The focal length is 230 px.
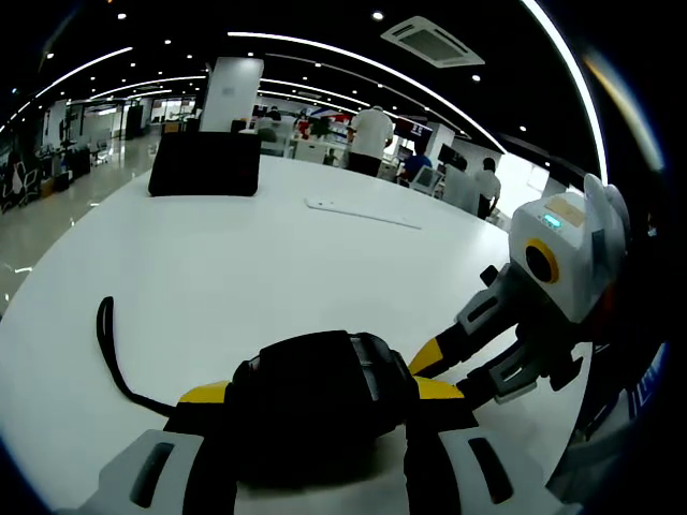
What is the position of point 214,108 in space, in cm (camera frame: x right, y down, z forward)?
(-265.0, -374.3, 373.7)

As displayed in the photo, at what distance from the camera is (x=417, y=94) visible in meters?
3.910

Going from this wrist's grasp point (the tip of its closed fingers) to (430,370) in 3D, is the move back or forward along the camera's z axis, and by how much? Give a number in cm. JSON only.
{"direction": "forward", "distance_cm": 3.3}

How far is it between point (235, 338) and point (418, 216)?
0.644 m

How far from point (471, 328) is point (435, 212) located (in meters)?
0.775

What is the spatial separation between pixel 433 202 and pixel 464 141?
6.748m

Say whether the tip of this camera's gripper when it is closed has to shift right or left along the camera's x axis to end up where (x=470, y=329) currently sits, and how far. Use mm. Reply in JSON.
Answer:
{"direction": "right", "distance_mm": 99}

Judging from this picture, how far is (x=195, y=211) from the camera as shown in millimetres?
316

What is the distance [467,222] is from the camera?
91.8 cm

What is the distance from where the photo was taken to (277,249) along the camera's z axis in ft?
0.949

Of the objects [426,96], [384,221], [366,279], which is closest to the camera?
[366,279]

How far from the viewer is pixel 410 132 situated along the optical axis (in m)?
3.211

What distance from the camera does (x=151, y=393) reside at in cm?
10.4

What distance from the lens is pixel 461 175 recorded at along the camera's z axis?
1.389 meters

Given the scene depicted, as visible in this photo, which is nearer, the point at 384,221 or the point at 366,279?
the point at 366,279

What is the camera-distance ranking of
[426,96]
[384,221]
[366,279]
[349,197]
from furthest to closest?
[426,96], [349,197], [384,221], [366,279]

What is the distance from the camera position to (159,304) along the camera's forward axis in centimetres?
16.5

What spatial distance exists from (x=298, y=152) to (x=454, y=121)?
4.702 metres

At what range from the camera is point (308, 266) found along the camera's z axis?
10.83 inches

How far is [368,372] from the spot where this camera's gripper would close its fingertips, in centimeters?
4.5

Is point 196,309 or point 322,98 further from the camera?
point 322,98

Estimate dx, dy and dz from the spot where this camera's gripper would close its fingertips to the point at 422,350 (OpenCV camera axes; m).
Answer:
(0.069, 0.002, 0.046)

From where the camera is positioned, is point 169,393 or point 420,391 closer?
point 420,391

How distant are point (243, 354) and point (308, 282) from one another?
0.375 ft

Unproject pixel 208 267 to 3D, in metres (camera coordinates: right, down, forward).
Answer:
(-0.132, -0.005, 0.224)

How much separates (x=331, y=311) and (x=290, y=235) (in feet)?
0.496

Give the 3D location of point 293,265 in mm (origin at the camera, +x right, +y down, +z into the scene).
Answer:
(-43, -8, 270)
